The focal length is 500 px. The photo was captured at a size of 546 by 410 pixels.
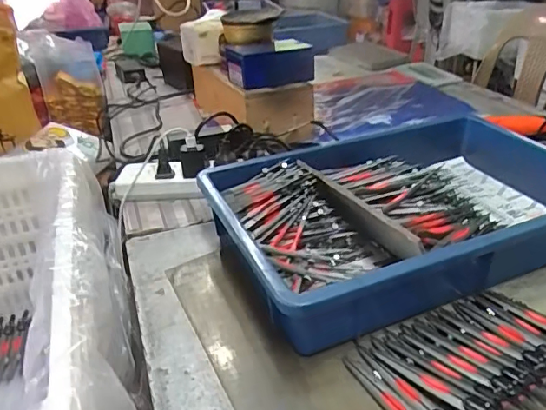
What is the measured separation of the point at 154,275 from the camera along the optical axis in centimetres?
56.9

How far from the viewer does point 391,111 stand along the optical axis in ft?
3.235

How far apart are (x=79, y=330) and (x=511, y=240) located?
0.379 m

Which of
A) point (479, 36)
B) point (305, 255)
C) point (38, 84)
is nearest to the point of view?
point (305, 255)

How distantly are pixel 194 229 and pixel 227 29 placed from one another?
17.76 inches

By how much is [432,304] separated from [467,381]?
109 millimetres

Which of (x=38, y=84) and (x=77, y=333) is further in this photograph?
(x=38, y=84)

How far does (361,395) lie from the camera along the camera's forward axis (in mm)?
400

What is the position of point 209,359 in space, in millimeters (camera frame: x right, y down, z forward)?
(-56, 138, 448)

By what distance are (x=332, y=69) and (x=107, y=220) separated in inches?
31.69

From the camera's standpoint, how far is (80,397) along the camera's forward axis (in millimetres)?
298

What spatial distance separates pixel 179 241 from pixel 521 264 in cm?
40.0

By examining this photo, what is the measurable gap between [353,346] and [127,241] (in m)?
0.328

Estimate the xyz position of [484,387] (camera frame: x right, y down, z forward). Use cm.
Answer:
(16.2, 14.0, 36.8)

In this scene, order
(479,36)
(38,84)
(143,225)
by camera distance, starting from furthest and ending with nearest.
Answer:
(479,36), (38,84), (143,225)

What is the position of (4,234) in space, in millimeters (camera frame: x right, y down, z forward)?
(-357, 39, 691)

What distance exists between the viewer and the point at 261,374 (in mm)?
433

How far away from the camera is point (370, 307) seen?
0.433m

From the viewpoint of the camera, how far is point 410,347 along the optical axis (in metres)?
0.427

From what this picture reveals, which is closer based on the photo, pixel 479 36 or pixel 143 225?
pixel 143 225

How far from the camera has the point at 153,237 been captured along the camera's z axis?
0.640 metres

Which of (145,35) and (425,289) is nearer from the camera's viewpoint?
(425,289)

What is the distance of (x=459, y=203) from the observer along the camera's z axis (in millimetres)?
546
